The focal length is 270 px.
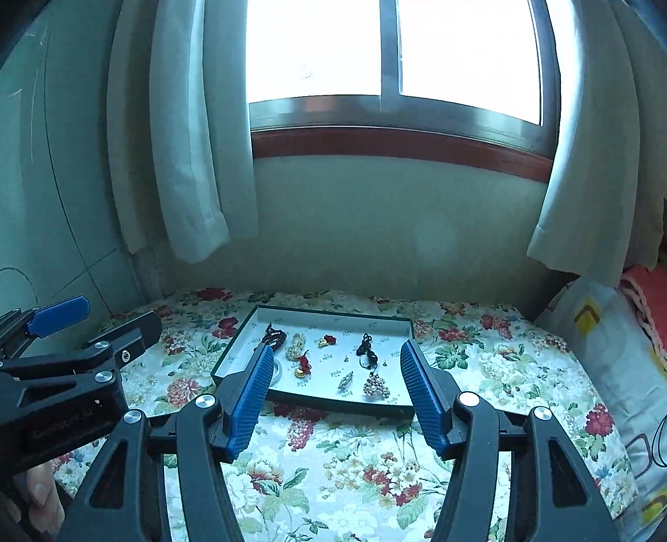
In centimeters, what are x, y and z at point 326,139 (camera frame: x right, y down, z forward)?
(-1.7, -30.7, 57.4)

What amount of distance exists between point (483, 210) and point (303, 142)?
1.590 ft

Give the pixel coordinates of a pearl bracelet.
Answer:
(296, 344)

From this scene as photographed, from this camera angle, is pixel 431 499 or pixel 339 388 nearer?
pixel 431 499

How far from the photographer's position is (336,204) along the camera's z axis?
65.0cm

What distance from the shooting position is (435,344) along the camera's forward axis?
19.71 inches

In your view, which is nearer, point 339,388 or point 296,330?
point 339,388

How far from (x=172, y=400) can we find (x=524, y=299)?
965 mm

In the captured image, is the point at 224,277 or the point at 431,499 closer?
the point at 431,499

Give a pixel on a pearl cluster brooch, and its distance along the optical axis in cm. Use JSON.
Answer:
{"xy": [376, 386], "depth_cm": 38.7}

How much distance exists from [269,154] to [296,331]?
424mm

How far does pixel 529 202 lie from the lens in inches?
22.53

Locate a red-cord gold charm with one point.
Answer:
[303, 367]

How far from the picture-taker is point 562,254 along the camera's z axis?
444mm

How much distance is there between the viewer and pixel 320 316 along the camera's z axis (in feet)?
1.774

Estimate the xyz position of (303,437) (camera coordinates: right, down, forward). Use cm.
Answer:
(-4.3, 23.4, 32.3)

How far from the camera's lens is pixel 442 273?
2.285 ft

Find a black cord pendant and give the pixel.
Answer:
[366, 349]

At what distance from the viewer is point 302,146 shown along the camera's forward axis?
0.585 m

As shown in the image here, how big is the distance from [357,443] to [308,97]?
0.822 meters

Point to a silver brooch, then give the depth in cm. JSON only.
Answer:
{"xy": [345, 380], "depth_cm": 41.1}

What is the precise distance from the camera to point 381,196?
2.064ft
